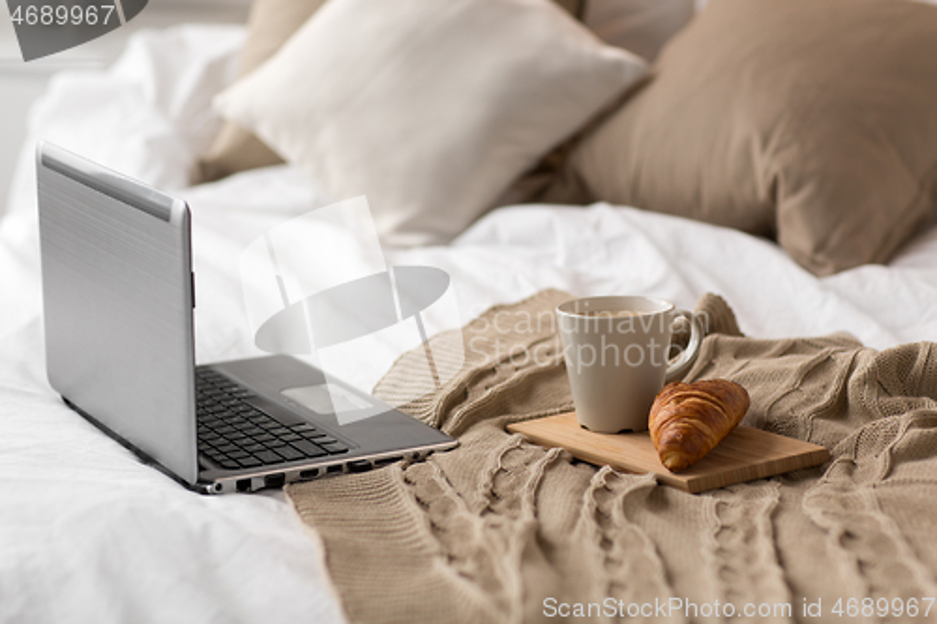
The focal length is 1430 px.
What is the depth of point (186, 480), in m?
1.103
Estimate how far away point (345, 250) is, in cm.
149.5
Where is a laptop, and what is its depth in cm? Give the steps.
Position in the image: (156, 349)
Endpoints: (40, 225), (336, 473)
Span in pixels = √((336 − 40)² + (473 − 225)²) = 386 px
Real span ≈ 32.0 cm
Depth = focal length × real span ÷ span in pixels = 1430 × 32.0 ÷ 386 = 118.5 cm
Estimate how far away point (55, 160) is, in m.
1.286
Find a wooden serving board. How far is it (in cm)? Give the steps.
Position in the image: (699, 476)
Endpoints: (508, 428), (823, 461)
Span in pixels = √((823 − 508)² + (461 − 428)²) = 317 px
Real span ≈ 24.9 cm
Depth = focal length × real span ÷ span in pixels = 1430 × 24.9 ÷ 317 = 112.3 cm
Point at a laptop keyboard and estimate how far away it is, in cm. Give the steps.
Position in the image: (250, 430)
Endpoints: (197, 407), (345, 452)
Span in pixels = √((345 − 197)² + (452 − 407)²) = 155 px
Real span ≈ 12.9 cm
Depth = focal length × real span ÷ span in pixels = 1430 × 12.9 ÷ 155 = 119.0 cm
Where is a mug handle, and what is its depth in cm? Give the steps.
Position in the image: (690, 347)
Endpoints: (675, 379), (692, 313)
Span in pixels = √((692 − 675)² + (379 − 313)²) = 68 px
Real span ≈ 5.9 cm
Depth = focal length × real span ÷ span in pixels = 1430 × 5.9 ÷ 68 = 124.1 cm
